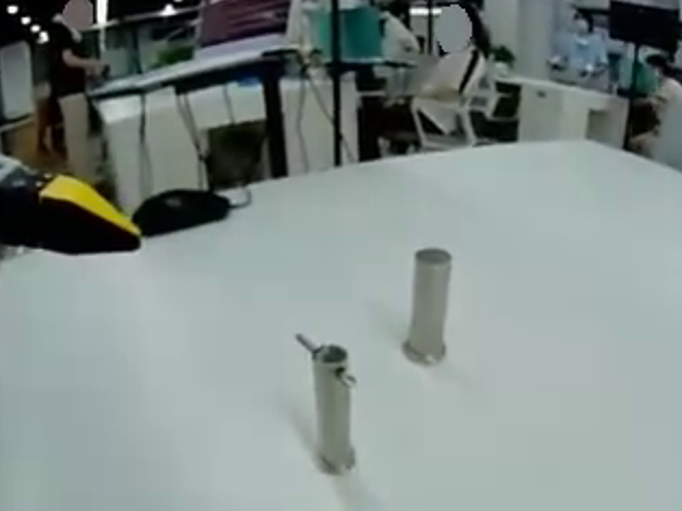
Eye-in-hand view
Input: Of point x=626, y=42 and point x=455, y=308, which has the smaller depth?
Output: point x=455, y=308
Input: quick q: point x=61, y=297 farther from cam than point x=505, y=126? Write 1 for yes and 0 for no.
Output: 0
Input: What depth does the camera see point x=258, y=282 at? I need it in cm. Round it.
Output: approx. 35 cm
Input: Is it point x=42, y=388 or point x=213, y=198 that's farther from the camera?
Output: point x=213, y=198
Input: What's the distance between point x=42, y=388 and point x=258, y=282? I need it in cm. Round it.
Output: approx. 18 cm
